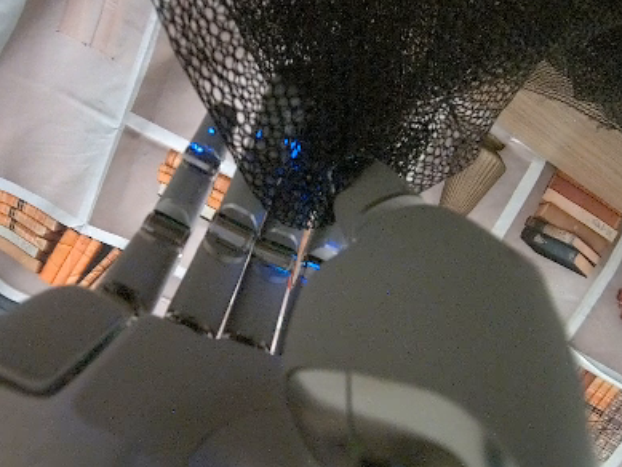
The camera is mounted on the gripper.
Prompt: Which is farther out, the spot at pixel (526,243) or the spot at pixel (120,16)?
Response: The spot at pixel (526,243)

Prompt: Which is farther out, the spot at pixel (611,415) or the spot at pixel (608,159)?
Response: The spot at pixel (611,415)

Prompt: Say the depth of the spot at pixel (122,88).
Response: Around 44.4 centimeters

Prompt: Camera-to-spot at pixel (125,242) range?
Response: Around 48.2 centimeters

Prompt: Is the spot at pixel (24,75) less than 24 centimeters from the camera?
Response: No

Prompt: Quick check: how far is the spot at pixel (125,242) from the spot at pixel (526,243)?
Response: Around 56.2 centimeters

Prompt: Distance, the spot at pixel (611,415) to the spot at pixel (608,159)?
Response: Around 39.7 centimeters

